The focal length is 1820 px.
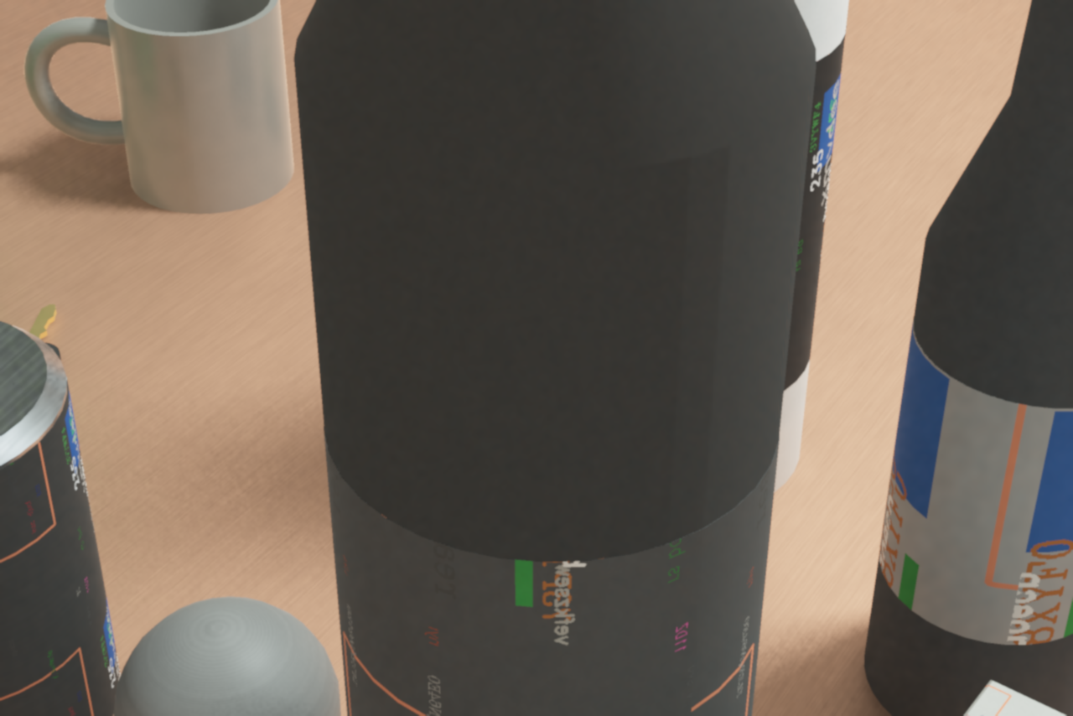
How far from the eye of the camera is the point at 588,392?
0.296 meters

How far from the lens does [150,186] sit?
2.351 ft

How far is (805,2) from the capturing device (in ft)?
1.557

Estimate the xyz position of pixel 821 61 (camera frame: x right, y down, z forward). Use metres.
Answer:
(0.077, -0.080, 0.491)

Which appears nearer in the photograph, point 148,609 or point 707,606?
point 707,606

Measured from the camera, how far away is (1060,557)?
0.447 m

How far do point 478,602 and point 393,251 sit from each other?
71 millimetres

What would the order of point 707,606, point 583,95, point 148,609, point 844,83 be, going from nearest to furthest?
point 583,95 → point 707,606 → point 148,609 → point 844,83

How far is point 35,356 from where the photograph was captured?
1.460 ft

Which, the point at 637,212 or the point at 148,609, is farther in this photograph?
the point at 148,609

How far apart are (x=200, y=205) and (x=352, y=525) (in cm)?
39.8

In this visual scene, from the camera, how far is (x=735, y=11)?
0.920 feet

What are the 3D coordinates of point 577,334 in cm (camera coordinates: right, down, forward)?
(0.7, -0.4, 28.9)

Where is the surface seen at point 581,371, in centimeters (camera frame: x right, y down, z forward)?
(0.7, 0.2, 29.3)

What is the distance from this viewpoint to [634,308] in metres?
0.288

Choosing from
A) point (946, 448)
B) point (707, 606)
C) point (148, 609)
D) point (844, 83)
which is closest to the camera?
point (707, 606)

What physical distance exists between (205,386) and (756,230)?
0.361m

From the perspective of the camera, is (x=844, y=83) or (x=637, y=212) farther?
(x=844, y=83)

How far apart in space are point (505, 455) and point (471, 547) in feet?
0.074

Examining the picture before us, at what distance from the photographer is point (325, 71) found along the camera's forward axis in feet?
0.948

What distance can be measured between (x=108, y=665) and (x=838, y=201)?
1.201 feet

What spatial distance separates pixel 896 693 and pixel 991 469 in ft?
0.285

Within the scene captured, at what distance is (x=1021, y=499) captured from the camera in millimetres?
436
